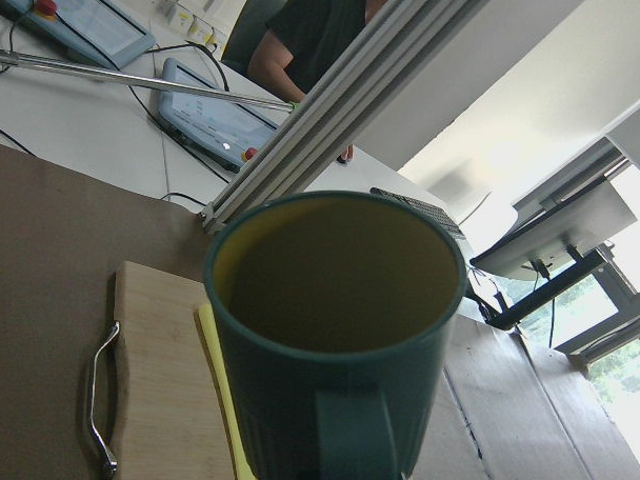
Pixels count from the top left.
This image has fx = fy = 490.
Query: Pixel (574,252) and pixel (522,376): which is further from the camera? Answer in JSON.
Result: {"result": "pixel (574,252)"}
Query: Pixel (228,410) and pixel (507,416): which is further from the camera? Answer in JSON.
Result: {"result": "pixel (507,416)"}
Query: Pixel (382,419) and pixel (118,14): which is further from the camera? Answer in JSON.
Result: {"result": "pixel (118,14)"}
